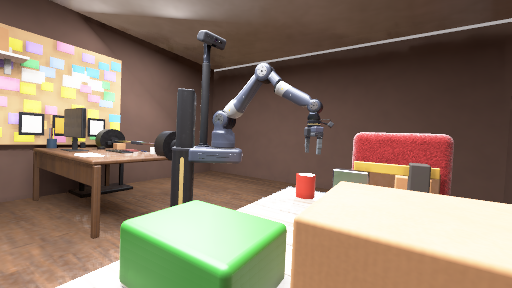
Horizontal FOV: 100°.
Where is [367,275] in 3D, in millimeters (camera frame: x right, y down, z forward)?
(133, 157, 256)

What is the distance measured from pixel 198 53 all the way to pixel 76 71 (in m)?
2.452

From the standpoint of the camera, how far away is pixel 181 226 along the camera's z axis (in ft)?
1.444

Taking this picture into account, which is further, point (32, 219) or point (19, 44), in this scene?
point (19, 44)

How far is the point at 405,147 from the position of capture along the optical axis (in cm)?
128.3

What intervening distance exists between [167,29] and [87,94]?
1813 millimetres

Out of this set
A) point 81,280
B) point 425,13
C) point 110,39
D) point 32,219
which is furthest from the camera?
point 110,39

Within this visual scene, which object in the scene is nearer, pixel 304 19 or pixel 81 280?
pixel 81 280

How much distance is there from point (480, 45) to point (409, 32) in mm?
1045

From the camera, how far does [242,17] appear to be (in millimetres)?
3495

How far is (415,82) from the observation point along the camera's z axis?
3.892 m

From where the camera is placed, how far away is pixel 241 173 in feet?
19.496

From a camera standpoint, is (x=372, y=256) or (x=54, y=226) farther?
(x=54, y=226)

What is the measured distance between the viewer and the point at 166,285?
370 mm

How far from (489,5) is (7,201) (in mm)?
7193

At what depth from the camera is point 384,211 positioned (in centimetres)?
34.4

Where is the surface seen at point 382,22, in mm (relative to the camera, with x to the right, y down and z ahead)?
(2037, -1956, 3453)

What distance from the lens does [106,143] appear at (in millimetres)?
3607

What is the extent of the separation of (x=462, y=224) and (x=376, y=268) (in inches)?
6.38

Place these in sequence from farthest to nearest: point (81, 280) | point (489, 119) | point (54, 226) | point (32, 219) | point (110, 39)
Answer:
1. point (110, 39)
2. point (489, 119)
3. point (32, 219)
4. point (54, 226)
5. point (81, 280)

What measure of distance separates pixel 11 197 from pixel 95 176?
87.02 inches

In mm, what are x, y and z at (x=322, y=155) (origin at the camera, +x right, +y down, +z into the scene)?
(1479, 256, 4771)

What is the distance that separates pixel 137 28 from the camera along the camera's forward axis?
402.7 centimetres
